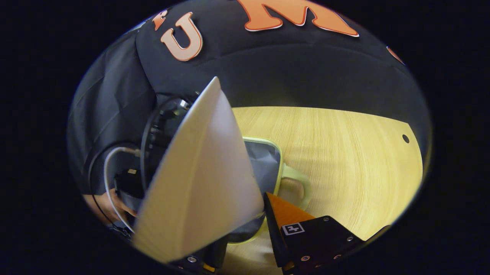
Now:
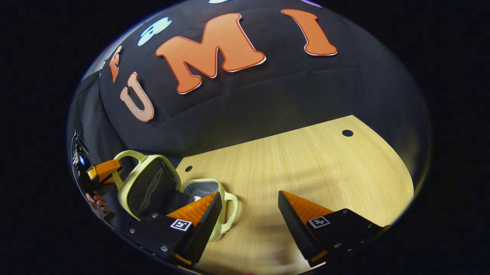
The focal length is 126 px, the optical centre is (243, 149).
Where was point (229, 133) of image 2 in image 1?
[294, 88]
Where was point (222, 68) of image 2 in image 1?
[311, 21]
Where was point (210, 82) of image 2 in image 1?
[293, 28]
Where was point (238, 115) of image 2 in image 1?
[313, 71]
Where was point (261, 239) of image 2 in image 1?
hidden
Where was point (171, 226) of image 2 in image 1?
on the gripper
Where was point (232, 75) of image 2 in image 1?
[322, 31]
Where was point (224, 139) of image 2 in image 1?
[284, 95]
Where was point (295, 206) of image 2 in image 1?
on the gripper
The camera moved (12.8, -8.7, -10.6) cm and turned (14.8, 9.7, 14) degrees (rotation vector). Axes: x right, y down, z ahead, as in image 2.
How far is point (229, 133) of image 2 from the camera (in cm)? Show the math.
Match in image 1: (294, 88)
Lens distortion: too large to triangulate
Depth by eye ≈ 58.0 cm
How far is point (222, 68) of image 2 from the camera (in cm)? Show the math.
Match in image 1: (311, 21)
Lens distortion: too large to triangulate
Depth by eye ≈ 34.2 cm
